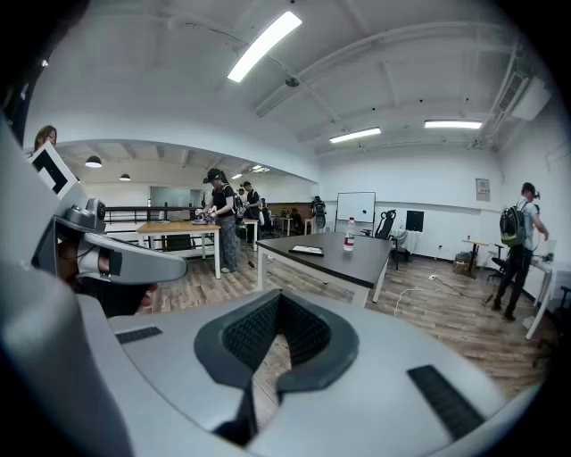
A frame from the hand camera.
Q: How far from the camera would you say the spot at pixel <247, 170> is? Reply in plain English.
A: Roughly 585 cm from the viewpoint.
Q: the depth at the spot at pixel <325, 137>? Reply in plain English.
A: Its depth is about 365 cm.
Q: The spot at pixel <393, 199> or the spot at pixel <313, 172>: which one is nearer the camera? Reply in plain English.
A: The spot at pixel <393, 199>, I think.
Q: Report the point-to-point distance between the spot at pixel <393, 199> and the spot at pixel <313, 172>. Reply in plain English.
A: Roughly 274 cm.
